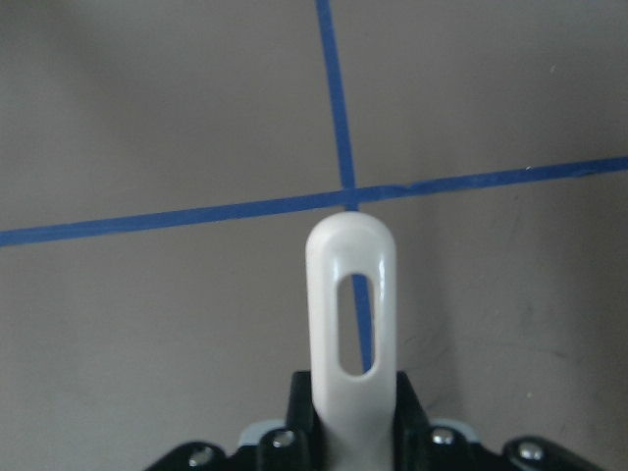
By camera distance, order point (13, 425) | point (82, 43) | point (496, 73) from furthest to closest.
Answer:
point (496, 73), point (82, 43), point (13, 425)

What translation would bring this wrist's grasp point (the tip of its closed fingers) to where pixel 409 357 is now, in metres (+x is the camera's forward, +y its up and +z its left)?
(0.138, -0.021, -0.050)

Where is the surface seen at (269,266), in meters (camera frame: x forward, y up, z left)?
(0.297, -0.019, 0.030)

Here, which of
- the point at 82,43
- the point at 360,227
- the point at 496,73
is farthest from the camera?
the point at 496,73

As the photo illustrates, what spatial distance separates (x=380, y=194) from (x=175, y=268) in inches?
5.61

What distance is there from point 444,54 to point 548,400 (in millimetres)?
247

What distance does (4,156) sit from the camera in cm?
29.1

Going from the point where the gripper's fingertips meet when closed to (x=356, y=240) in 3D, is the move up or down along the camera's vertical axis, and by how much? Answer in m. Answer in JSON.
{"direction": "up", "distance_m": 0.057}

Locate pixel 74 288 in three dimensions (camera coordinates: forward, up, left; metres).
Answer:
(0.286, -0.033, 0.152)

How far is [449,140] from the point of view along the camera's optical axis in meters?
0.315

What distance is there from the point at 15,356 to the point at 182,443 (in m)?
0.116

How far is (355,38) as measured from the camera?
1.038 feet

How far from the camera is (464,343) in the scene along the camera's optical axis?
302 millimetres

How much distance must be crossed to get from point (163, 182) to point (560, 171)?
0.890 feet

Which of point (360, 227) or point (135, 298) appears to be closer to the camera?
point (360, 227)

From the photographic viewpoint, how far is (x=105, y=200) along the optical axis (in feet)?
0.961

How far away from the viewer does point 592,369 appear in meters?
0.307

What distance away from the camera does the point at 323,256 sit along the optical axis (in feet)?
0.441

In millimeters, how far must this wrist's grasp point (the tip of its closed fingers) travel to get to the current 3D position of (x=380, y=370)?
32

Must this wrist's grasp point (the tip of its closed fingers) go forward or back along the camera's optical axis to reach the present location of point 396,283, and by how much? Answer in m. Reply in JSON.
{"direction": "forward", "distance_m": 0.142}

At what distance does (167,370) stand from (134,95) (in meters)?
0.180

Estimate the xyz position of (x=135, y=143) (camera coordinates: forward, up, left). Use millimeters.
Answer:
(298, 61, 117)

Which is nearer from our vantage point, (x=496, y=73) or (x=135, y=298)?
(x=135, y=298)

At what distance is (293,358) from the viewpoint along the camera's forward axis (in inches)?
11.52

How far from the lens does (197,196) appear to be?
298 millimetres

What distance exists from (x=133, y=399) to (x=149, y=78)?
20.8 centimetres
